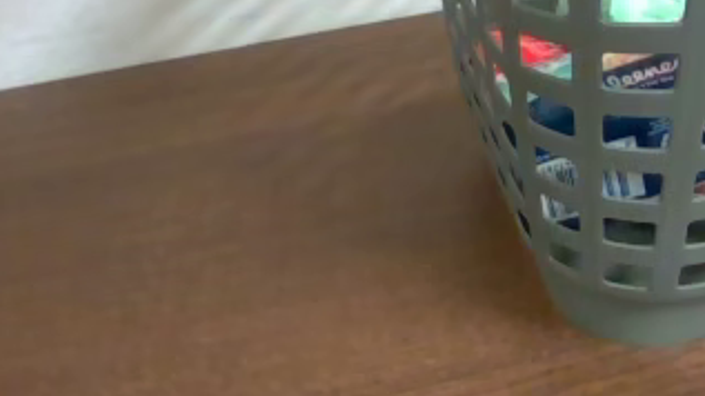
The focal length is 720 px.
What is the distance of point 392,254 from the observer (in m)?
0.377

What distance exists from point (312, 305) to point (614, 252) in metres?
0.152

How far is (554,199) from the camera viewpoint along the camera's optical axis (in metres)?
0.268

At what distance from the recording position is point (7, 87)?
2.051 feet

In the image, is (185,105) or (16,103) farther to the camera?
(16,103)

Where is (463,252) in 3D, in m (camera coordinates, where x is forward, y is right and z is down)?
(0.370, 0.057, 0.028)

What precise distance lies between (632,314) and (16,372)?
0.929 ft

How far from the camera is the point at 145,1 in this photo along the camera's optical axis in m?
0.592

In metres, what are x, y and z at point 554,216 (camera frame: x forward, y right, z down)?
(0.282, 0.080, 0.007)

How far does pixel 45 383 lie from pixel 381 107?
26.9 centimetres

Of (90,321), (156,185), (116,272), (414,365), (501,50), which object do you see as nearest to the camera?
(501,50)

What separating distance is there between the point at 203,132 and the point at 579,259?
0.297 m

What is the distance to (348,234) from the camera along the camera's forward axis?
396 mm

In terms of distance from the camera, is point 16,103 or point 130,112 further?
point 16,103

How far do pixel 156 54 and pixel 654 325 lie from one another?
0.470 metres

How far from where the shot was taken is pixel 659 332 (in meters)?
0.298

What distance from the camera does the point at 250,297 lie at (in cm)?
36.8

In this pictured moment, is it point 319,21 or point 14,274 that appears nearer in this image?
point 14,274

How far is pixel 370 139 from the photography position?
47.0 centimetres

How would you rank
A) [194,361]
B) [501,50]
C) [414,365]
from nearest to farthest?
[501,50]
[414,365]
[194,361]

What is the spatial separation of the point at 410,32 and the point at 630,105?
1.291 feet

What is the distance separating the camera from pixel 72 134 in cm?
53.8

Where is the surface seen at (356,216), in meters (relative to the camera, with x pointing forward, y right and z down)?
(0.406, 0.003, 0.010)
